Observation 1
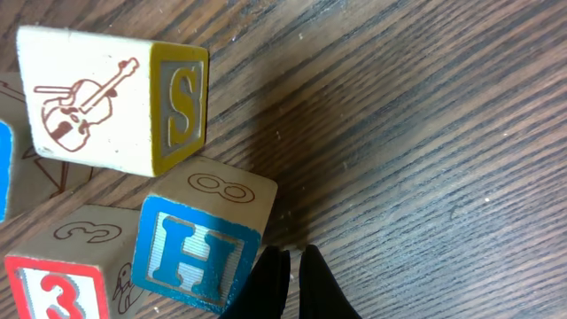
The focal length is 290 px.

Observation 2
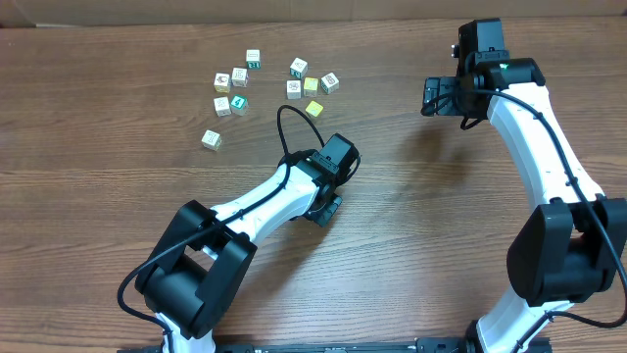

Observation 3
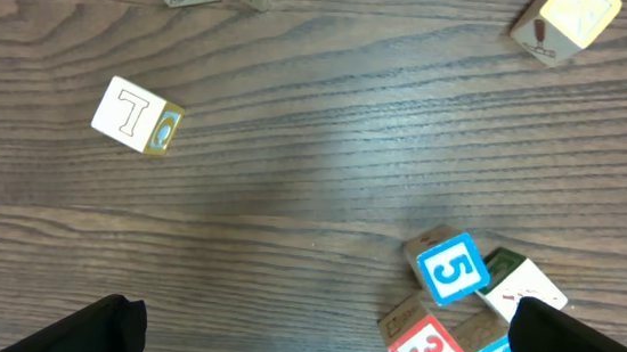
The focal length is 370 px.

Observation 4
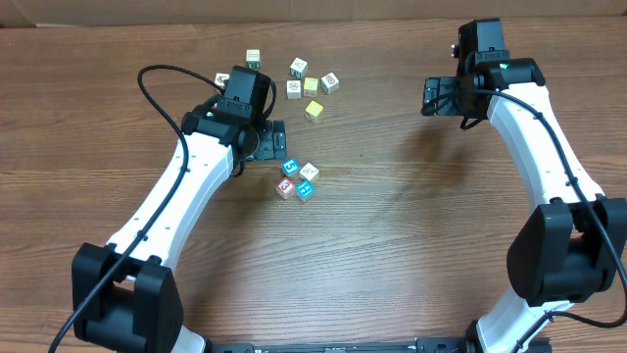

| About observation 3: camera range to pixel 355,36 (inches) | 8.5 |
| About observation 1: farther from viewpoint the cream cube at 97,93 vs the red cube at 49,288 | red cube |
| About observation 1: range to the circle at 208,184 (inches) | 3.2 |
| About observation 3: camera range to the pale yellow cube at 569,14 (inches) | 7.3 |
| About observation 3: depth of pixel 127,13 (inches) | 8.6 |
